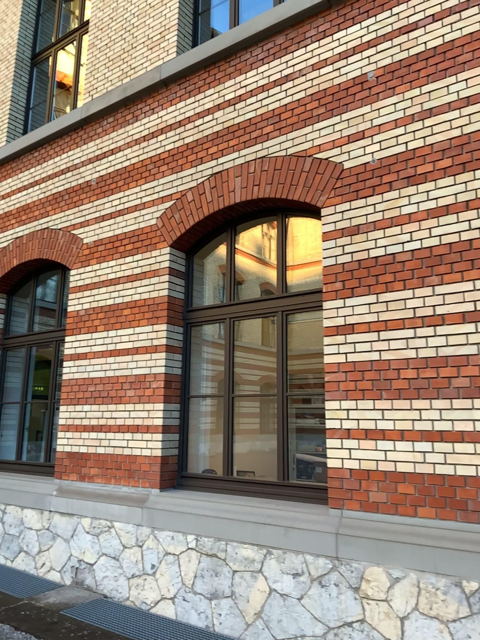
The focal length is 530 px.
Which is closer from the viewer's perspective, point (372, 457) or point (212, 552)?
point (372, 457)

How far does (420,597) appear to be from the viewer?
332cm

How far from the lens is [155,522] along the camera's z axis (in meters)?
4.65

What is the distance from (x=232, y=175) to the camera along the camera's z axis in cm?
497

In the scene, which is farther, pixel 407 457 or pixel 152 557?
pixel 152 557

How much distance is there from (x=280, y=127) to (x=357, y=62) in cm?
83

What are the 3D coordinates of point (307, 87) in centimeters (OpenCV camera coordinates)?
(61, -199, 469)

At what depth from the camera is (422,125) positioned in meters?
3.96

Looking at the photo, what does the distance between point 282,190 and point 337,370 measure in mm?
1667

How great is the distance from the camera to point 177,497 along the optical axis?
4641 mm

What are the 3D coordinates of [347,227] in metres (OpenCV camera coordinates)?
(0.86, -0.68, 4.20)

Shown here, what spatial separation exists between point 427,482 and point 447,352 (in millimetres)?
873

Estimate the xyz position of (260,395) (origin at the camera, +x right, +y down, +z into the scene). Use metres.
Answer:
(0.19, 0.74, 4.78)

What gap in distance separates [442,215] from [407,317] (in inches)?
30.1

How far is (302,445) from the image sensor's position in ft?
14.5

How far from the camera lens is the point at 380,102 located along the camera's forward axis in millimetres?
4215

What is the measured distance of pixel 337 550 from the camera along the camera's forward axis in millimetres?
3695

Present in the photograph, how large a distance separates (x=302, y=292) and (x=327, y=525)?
6.25 feet

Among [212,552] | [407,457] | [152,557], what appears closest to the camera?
[407,457]

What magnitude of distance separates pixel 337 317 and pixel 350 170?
120 centimetres

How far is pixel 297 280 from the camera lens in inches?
185

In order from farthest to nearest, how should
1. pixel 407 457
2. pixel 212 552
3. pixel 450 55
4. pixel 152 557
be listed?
pixel 152 557 → pixel 212 552 → pixel 450 55 → pixel 407 457
